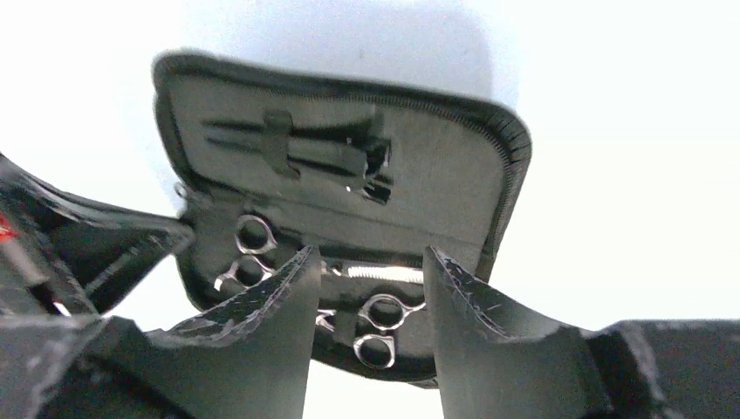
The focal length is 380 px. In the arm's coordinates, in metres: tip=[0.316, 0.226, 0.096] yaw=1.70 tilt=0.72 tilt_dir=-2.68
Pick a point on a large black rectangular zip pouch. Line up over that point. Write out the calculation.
Large black rectangular zip pouch: at (376, 169)
Spot straight below the gripper: (406, 214)
Offset right in the image ≈ -0.013 m
Offset up in the image ≈ 0.028 m
Image right, in the arm's axes = (cos(yaw), sin(yaw)) = (cos(1.70), sin(1.70)) = (-0.129, 0.992)
Image up, in the arm's axes = (-sin(yaw), cos(yaw)) = (-0.992, -0.129)
Move = offset right * image right + offset up * image up = -0.013 * (-0.129, 0.992) + 0.028 * (-0.992, -0.129) = (-0.026, -0.017) m
Goal = tip + move = (0.316, 0.226) + (-0.026, -0.017) = (0.290, 0.209) m
Distance to move = sqrt((-0.026)^2 + (-0.017)^2) = 0.031 m
Lined up before moving (within 0.02 m)? 0.031 >= 0.02, so no
